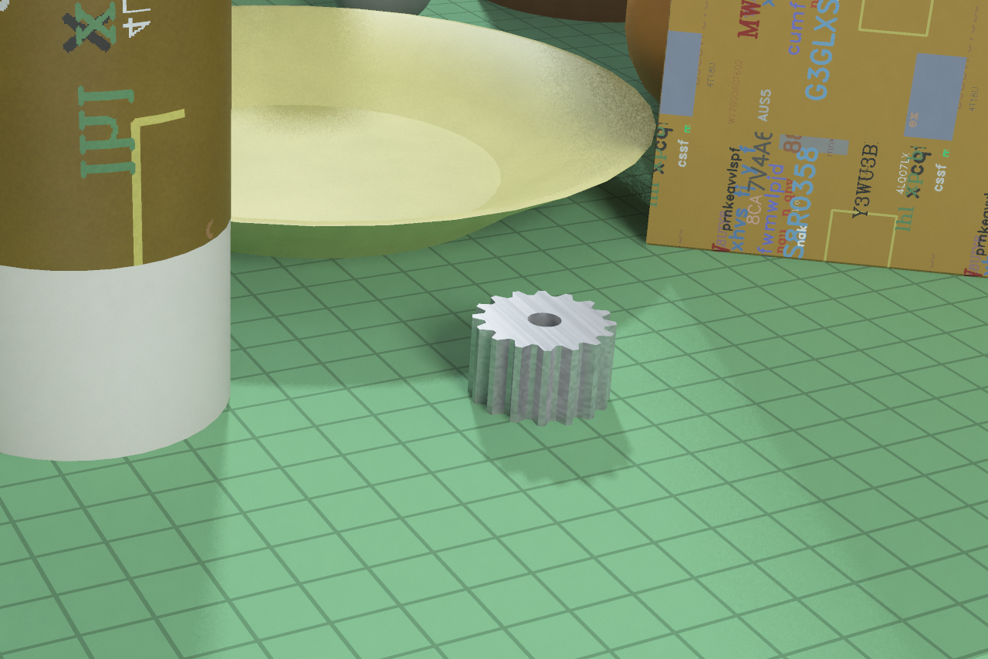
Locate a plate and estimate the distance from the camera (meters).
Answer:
(409, 130), 0.534 meters

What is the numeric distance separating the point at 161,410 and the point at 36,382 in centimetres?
2.5

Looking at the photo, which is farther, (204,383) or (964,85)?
(964,85)

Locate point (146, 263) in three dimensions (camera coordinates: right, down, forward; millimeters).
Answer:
(-65, -12, 342)

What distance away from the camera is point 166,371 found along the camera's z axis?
1.162ft

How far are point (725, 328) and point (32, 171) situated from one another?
17.3cm

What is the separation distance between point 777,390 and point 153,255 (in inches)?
5.58

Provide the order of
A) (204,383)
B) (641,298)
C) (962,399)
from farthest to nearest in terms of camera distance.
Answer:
(641,298) > (962,399) > (204,383)

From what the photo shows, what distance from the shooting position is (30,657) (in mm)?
295

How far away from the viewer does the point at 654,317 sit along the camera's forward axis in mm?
433

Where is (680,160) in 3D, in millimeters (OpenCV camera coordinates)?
(47, -43, 463)

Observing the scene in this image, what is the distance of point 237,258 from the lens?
1.475 feet

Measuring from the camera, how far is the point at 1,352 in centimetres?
34.5

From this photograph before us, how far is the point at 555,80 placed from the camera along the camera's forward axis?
538 mm

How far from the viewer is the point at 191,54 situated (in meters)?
0.333

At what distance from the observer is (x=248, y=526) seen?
0.336 meters

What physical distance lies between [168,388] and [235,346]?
1.92 inches

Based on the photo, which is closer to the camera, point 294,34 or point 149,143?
point 149,143
